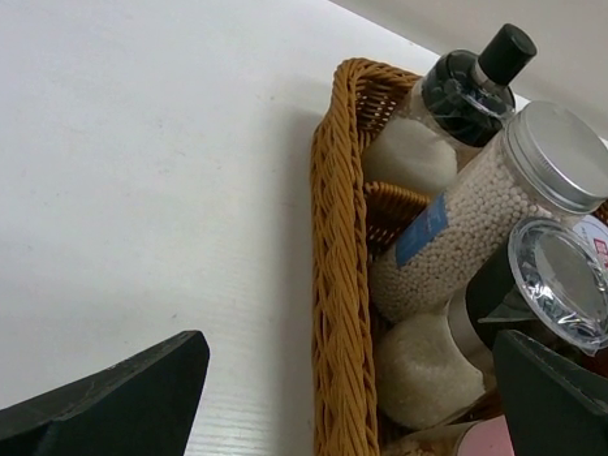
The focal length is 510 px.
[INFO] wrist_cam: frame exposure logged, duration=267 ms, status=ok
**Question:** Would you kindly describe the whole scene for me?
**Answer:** A brown woven basket sits on the right side of a plain white surface, filled with several containers and some pale, rounded items. Among them are a clear container of small beige beads with a silvery lid, a bottle with a black cap, and a container with a clear, shiny top. Two dark gripper fingers reach in from the lower edges of the view, and the left side of the surface is empty.

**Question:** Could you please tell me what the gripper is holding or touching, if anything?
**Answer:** The gripper does not appear to be holding anything, as its dark fingers are apart with nothing gripped between them.

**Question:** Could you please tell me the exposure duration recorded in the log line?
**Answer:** The recorded exposure duration is 267 ms.

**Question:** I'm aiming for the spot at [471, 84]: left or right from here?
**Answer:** right

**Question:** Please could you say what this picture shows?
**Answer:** The picture shows a woven basket packed with assorted containers on a white surface, with the dark fingers of a gripper in the foreground.

